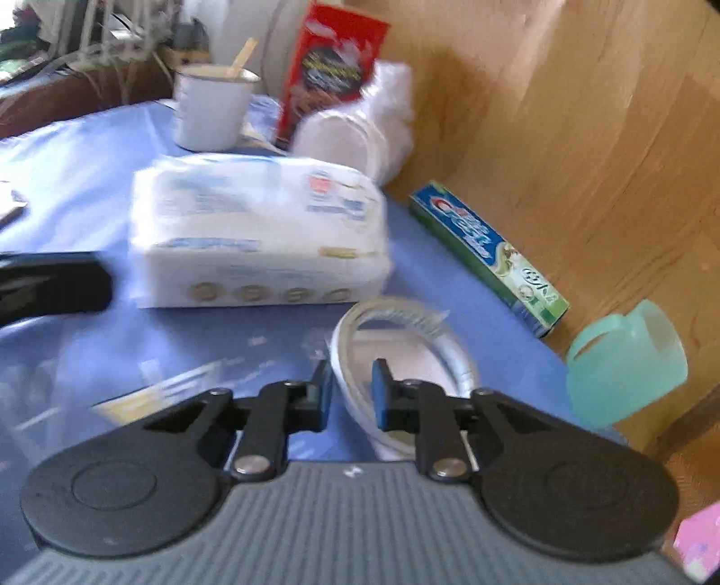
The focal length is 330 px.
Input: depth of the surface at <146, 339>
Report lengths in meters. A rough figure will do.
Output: about 0.16 m
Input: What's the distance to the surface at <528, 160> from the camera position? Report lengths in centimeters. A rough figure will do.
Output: about 31 cm
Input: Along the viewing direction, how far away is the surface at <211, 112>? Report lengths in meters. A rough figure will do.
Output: about 0.29 m
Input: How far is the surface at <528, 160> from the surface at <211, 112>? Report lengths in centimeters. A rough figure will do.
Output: about 34 cm
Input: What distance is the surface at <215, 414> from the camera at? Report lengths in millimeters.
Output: about 72 mm
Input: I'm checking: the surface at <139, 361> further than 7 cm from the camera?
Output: yes
